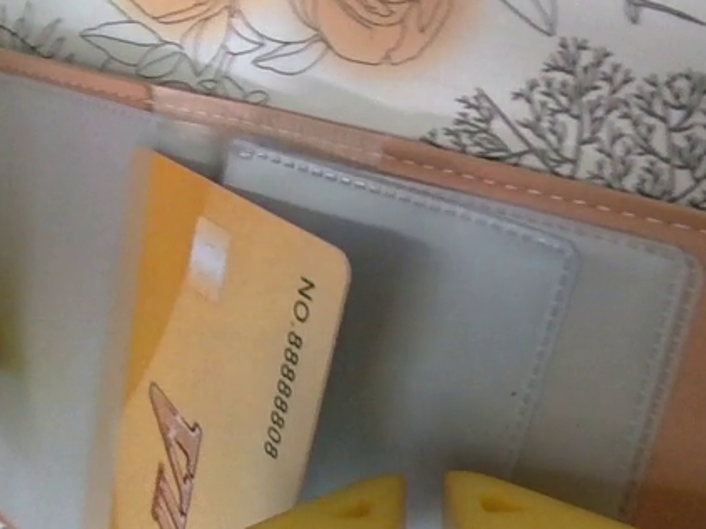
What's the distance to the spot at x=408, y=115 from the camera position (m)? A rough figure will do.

I'd estimate 0.10 meters.

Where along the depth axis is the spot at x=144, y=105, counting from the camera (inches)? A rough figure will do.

The spot at x=144, y=105 sits about 5 inches away.

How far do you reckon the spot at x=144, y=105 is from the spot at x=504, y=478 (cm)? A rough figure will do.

It comes to 9 centimeters.

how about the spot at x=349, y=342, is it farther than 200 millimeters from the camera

no

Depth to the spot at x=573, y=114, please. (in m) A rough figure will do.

0.08 meters, roughly.

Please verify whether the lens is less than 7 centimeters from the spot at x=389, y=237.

no

